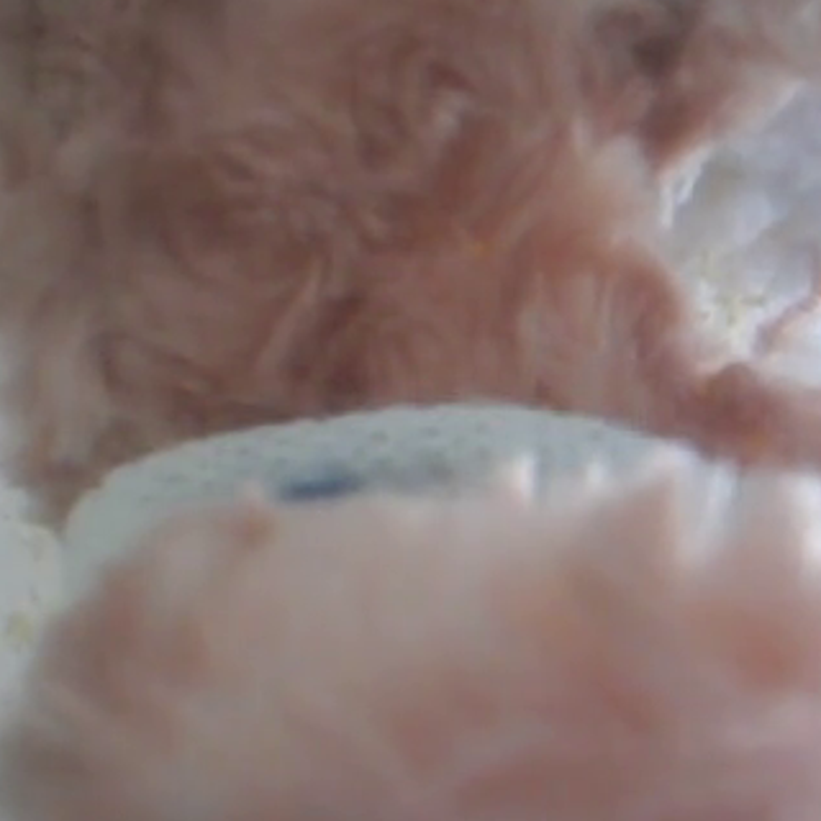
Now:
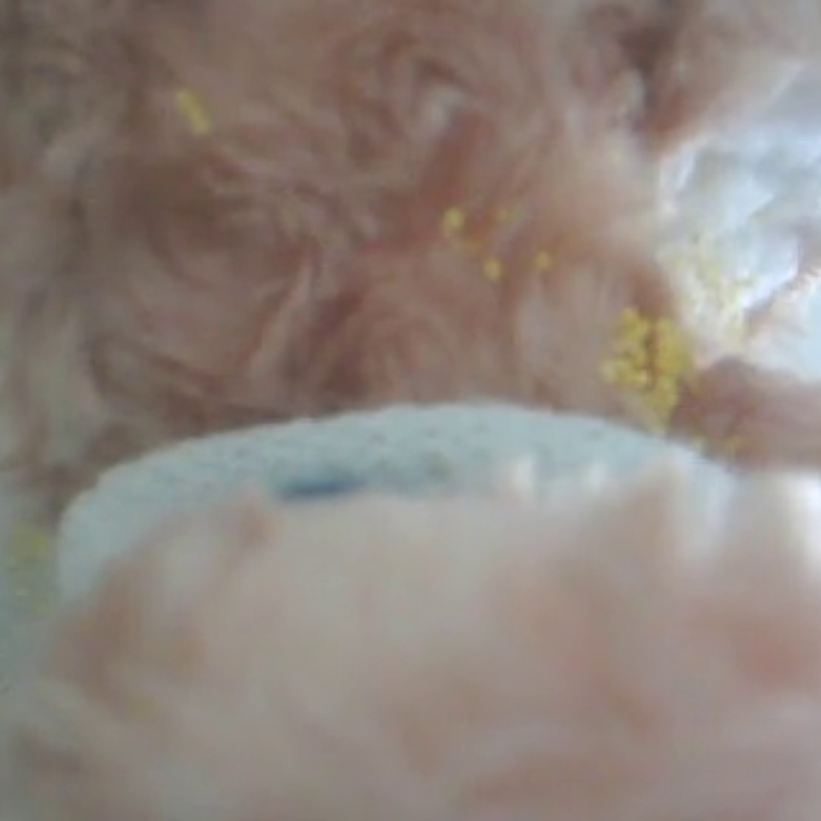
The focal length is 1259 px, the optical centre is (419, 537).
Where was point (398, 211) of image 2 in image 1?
moved
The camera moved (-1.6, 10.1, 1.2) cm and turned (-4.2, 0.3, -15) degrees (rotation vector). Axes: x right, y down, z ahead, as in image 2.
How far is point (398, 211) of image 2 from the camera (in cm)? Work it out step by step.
Same point in image 1: it moved, so can't triangulate
Depth by eye ≈ 9.4 cm
